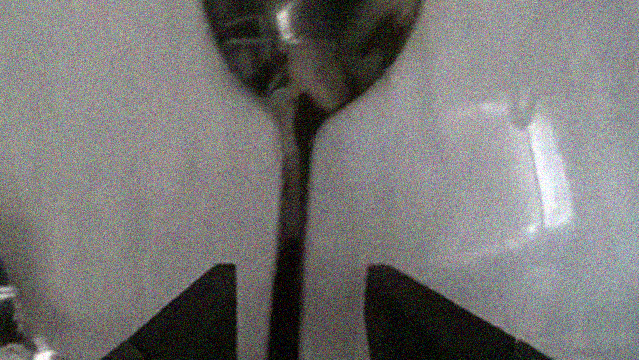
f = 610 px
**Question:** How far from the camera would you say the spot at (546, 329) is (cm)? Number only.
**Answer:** 11.4

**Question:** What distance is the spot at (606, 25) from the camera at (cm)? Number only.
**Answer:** 11.9

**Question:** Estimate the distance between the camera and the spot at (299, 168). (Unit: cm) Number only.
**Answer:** 11.7

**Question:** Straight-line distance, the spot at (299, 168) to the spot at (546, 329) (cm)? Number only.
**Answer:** 5.3

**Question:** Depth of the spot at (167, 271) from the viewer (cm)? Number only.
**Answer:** 11.8

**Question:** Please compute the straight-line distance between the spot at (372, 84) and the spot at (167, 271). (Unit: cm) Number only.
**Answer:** 5.4

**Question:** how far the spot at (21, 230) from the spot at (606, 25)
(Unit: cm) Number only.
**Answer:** 12.1

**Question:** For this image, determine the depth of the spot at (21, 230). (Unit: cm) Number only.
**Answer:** 12.0

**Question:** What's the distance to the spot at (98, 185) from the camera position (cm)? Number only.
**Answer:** 12.0

